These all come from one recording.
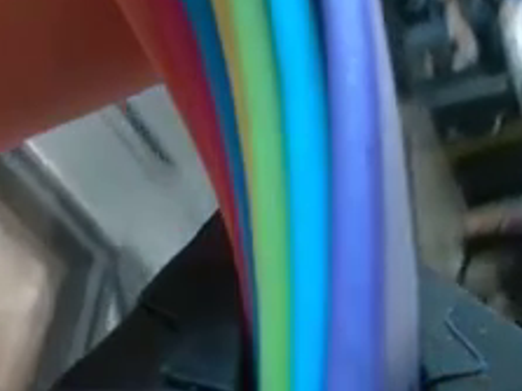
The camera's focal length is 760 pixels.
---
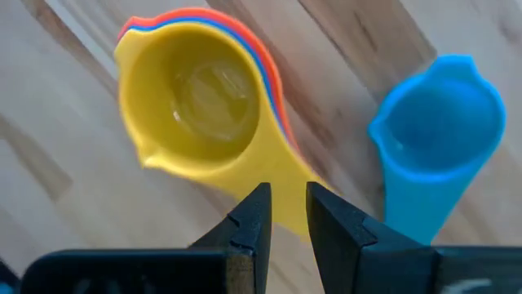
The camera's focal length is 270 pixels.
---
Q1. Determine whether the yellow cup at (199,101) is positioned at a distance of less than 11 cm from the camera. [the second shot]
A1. no

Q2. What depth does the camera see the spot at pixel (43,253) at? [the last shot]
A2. 25.1 cm

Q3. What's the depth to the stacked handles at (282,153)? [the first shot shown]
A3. 6.8 cm

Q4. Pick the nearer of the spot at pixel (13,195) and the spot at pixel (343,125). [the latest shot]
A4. the spot at pixel (343,125)

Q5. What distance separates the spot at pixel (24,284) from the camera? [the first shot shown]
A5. 36.4 cm

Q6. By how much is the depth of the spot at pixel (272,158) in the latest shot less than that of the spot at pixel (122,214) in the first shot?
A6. 32.2 cm

